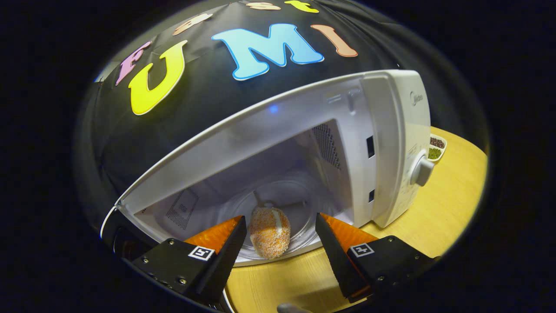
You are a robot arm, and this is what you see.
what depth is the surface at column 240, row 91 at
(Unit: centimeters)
Its depth is about 48.1 cm.
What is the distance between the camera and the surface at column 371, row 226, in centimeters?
About 21.4 cm.
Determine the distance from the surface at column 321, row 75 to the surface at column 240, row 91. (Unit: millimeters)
Best guess: 387 mm.
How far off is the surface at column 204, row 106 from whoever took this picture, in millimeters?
Around 431 mm.
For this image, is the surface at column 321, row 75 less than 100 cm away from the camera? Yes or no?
Yes.
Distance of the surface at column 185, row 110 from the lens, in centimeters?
I'd estimate 40.0 cm.
